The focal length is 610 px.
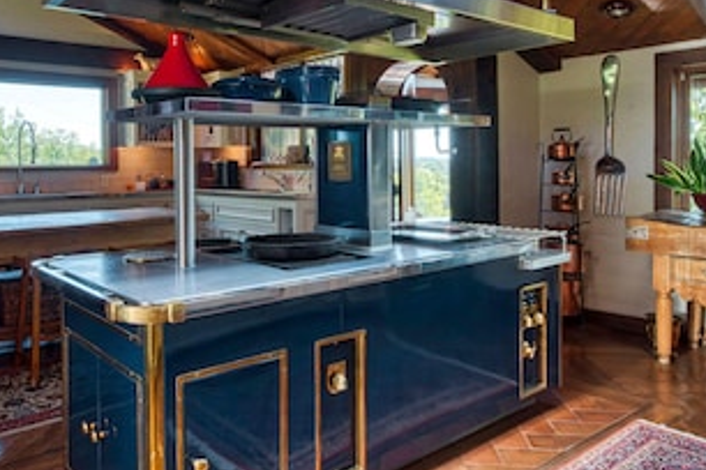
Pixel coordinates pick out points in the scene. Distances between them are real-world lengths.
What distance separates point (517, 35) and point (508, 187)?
233 centimetres

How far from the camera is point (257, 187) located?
6348 mm

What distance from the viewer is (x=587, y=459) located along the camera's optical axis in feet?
9.16

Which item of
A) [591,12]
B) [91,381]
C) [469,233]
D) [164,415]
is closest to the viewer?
[164,415]

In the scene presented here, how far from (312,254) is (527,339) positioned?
131 cm

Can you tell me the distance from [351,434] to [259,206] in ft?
12.1

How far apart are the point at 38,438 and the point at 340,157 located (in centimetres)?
186

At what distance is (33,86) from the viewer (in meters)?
5.73

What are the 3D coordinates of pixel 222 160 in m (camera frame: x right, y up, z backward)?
(-1.47, 0.85, -6.57)

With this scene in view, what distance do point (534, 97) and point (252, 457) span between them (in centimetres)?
407

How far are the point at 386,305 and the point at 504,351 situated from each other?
0.89 meters

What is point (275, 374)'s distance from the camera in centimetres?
196

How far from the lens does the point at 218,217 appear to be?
246 inches

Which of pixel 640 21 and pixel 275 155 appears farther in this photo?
pixel 275 155

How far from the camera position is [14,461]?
2.50 m

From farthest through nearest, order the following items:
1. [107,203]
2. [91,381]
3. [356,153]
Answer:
1. [107,203]
2. [356,153]
3. [91,381]

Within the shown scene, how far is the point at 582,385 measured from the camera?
372 centimetres

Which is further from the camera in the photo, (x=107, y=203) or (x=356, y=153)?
(x=107, y=203)

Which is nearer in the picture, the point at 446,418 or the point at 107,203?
the point at 446,418

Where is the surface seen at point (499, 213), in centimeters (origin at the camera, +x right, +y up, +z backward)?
(107, 20, -481)

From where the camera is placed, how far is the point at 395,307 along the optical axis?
2.37m

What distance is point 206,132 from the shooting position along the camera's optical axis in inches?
257

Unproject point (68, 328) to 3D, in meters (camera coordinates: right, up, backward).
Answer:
(-1.05, -0.34, -2.17)
